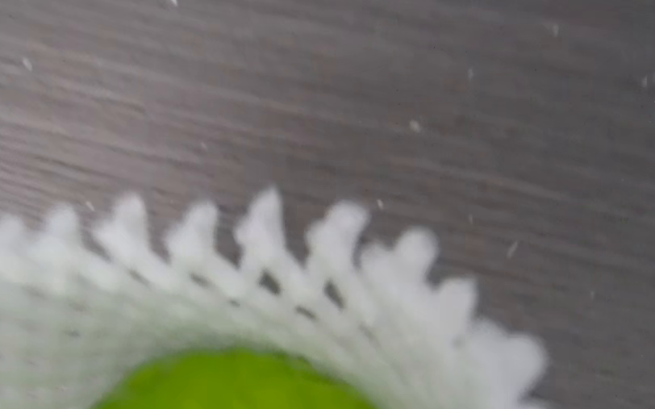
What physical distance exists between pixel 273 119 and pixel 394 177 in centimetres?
3.2

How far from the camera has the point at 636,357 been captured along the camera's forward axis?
13.9cm

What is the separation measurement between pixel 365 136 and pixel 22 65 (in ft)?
0.290

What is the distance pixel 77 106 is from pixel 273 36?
0.170ft

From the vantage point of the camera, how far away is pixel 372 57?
0.467ft

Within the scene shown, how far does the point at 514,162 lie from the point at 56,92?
114 millimetres

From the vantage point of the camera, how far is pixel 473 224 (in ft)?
0.458

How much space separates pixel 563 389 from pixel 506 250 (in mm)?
34

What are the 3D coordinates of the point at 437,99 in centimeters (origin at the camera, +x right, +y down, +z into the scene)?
(2.5, -2.2, 14.2)

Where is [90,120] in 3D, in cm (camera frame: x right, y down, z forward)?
(-6.1, -2.0, 13.5)

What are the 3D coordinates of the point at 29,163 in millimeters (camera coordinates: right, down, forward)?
(-77, -10, 132)

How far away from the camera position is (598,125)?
145 millimetres

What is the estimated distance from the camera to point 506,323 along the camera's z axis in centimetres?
13.7

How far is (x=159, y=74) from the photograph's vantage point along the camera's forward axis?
0.451ft

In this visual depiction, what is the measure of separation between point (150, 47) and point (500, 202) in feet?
0.304

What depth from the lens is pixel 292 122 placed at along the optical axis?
139 mm

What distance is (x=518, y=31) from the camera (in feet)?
0.478

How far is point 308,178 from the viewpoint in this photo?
138 mm
